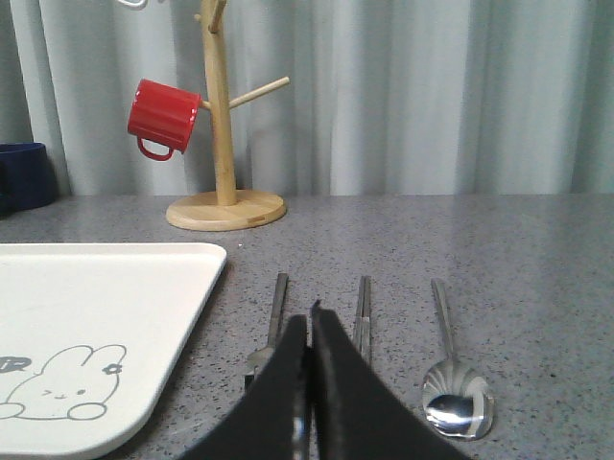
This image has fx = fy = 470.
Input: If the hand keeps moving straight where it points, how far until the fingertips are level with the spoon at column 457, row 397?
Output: 108 mm
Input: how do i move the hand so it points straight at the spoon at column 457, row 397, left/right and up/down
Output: right by 78 mm, down by 108 mm
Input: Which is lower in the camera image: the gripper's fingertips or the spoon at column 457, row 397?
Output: the spoon at column 457, row 397
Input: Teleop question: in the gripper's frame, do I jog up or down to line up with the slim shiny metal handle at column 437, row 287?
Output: down
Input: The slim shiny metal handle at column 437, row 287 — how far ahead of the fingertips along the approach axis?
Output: 251 mm
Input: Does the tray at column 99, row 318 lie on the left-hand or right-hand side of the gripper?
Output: left
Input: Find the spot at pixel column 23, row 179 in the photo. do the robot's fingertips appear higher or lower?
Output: lower
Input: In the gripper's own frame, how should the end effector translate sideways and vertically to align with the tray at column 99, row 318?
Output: left by 157 mm, down by 123 mm
